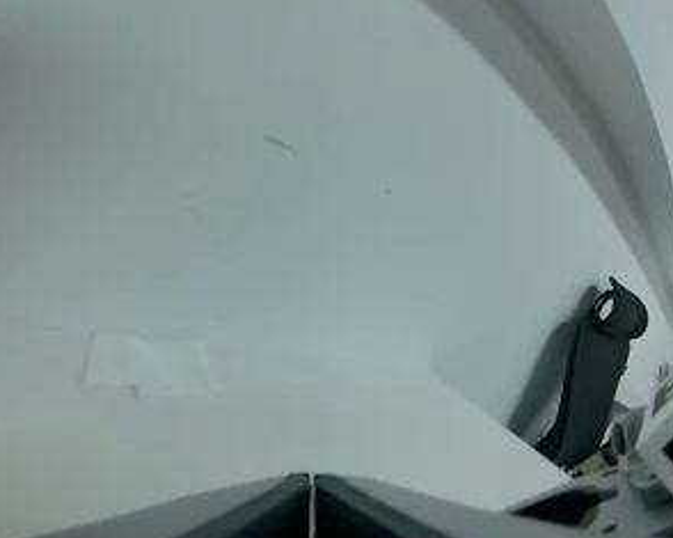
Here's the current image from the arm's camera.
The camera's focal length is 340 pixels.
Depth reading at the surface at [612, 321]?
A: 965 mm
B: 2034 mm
A
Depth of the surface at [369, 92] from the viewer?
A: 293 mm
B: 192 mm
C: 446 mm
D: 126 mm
C
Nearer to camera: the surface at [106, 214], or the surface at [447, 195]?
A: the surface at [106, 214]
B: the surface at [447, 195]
A
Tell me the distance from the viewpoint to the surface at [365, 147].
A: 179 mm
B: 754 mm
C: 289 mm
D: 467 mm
D
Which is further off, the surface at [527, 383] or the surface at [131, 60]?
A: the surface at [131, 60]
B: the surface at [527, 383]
B
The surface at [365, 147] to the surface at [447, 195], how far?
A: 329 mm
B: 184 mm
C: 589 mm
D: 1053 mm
B
